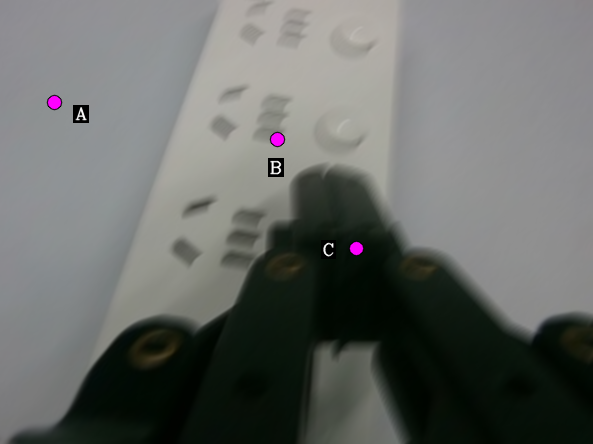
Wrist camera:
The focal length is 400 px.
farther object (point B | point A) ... point A
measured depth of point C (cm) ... 8.0
